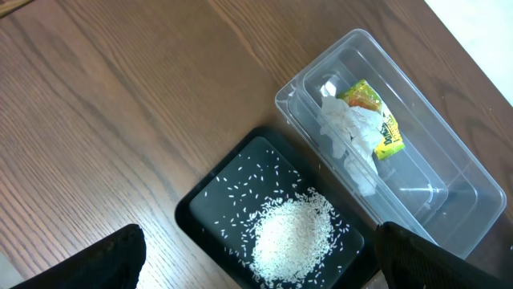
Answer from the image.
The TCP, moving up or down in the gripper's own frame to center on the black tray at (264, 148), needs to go 115 millimeters down.
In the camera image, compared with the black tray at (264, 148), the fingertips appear lower.
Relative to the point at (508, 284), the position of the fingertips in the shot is higher.
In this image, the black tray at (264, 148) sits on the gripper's right.
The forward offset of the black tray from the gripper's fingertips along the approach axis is 297 millimeters.
